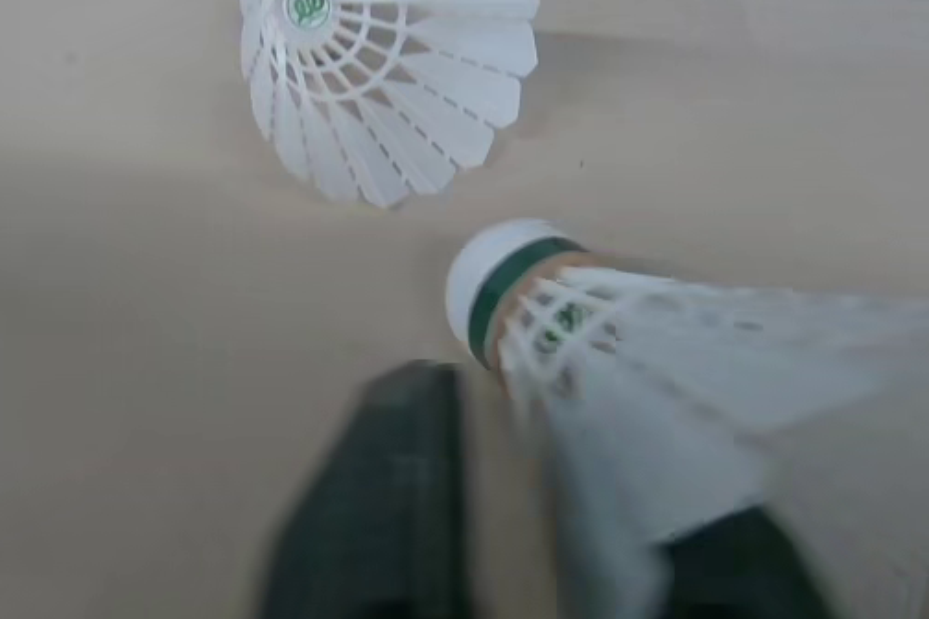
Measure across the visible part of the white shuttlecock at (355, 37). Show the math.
Real size ≈ 6.4 cm
Opposite edges: (242, 37), (533, 37)
Apparent size = 533 − 242 = 291 px
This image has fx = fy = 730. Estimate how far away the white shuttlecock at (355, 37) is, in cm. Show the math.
Depth = focal length × real size ÷ apparent size = 730 × 6.4 ÷ 291 = 16.1 cm
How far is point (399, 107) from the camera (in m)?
0.155
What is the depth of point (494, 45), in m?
0.154
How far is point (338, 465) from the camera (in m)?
0.070
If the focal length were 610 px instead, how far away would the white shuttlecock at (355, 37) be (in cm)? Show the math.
Depth = focal length × real size ÷ apparent size = 610 × 6.4 ÷ 291 = 13.4 cm
